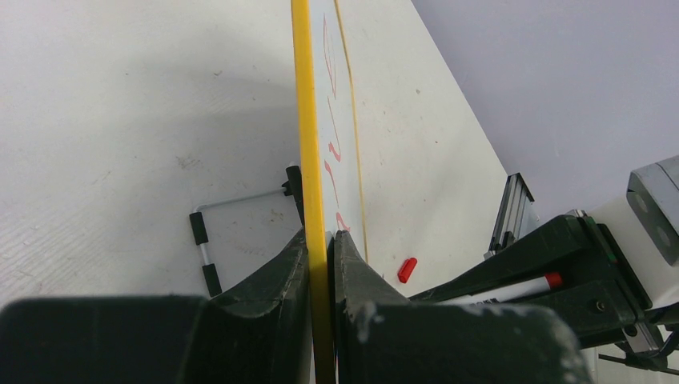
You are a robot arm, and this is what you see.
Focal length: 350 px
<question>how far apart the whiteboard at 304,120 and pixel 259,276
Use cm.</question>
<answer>Approximately 5.5 cm.</answer>
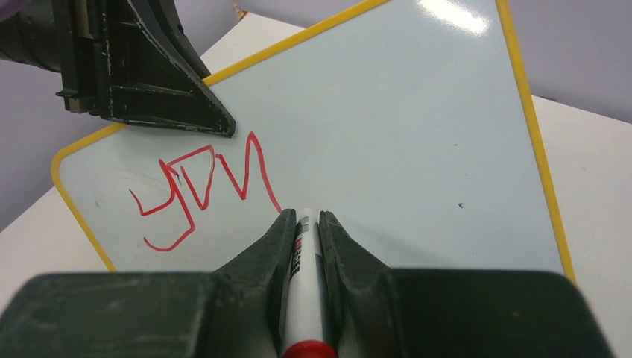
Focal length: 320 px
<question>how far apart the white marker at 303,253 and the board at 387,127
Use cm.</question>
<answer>Approximately 13.4 cm.</answer>
